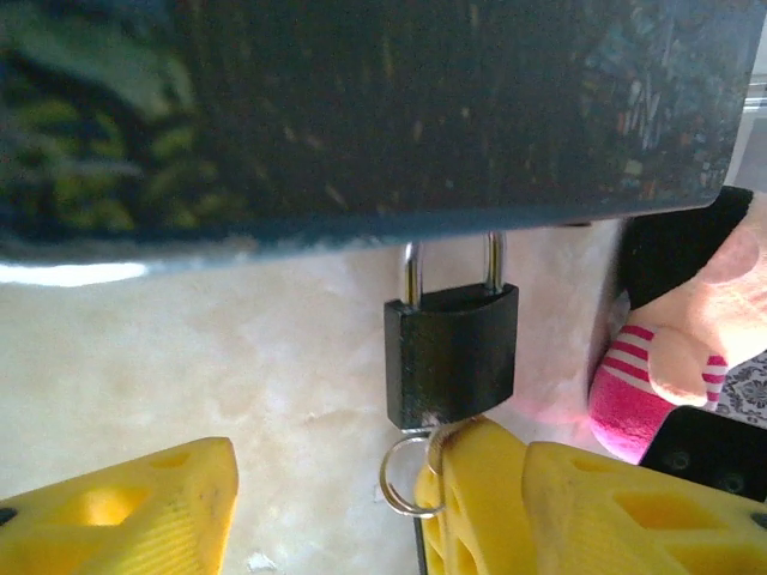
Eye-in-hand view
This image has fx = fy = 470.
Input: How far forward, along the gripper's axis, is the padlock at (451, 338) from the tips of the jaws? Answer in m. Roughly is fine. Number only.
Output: 0.02
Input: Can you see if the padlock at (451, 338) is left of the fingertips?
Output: Nope
